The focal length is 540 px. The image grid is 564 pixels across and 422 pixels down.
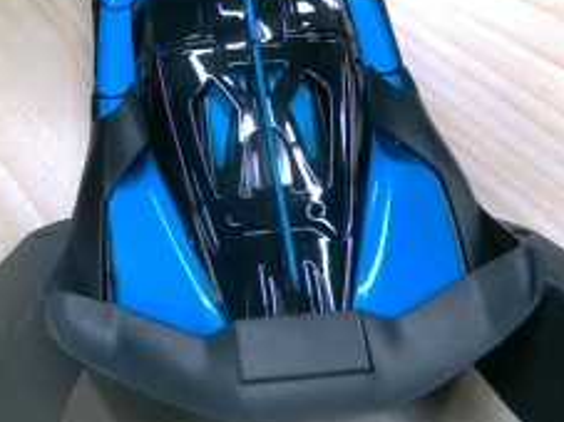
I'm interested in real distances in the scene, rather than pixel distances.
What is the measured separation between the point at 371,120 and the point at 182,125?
0.094 feet

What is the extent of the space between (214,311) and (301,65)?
4.0 cm

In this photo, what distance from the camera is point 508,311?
69 millimetres

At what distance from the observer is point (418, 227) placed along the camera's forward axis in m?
0.076

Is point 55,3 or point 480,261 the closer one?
point 480,261

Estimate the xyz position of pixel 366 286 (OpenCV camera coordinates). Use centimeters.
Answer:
(1.1, 1.0, 7.1)

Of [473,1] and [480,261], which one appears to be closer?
[480,261]

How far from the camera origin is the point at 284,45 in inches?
3.35

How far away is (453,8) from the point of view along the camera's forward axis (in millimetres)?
156

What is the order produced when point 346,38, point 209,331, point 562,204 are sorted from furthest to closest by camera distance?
point 562,204
point 346,38
point 209,331

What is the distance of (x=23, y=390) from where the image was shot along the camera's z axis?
6.2 cm

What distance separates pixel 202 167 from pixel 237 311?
2.1cm

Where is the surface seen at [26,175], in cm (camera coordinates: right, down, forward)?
(-5.9, -0.8, 11.8)

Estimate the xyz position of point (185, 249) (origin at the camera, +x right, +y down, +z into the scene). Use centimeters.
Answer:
(-1.3, 0.5, 7.2)

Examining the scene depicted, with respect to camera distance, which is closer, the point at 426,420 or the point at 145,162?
the point at 145,162

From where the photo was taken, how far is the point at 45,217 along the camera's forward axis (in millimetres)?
113

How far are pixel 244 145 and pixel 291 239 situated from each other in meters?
0.016

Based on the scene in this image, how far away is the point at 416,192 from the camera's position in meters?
0.078

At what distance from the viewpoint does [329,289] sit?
7.0 centimetres

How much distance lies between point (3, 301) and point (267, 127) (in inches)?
1.67

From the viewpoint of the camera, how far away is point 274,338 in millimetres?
61

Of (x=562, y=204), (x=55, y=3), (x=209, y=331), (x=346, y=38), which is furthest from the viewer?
(x=55, y=3)
